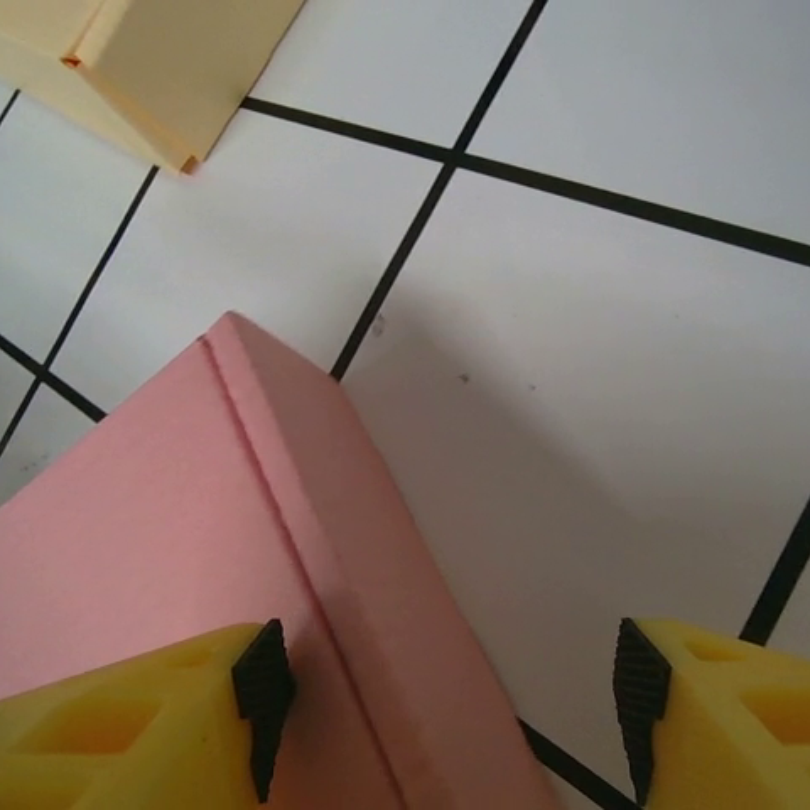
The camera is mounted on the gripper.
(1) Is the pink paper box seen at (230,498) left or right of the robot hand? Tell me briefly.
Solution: Hmm, left.
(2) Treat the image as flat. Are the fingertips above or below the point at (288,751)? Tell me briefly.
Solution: In the image, the fingertips are above the point at (288,751).
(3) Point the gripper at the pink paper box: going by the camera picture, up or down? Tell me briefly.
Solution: Up from the camera's view.
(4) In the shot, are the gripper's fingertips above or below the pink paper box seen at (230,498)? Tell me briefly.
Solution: In the shot, the gripper's fingertips are below the pink paper box seen at (230,498).
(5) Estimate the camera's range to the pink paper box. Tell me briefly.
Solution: 10.8 cm, roughly.
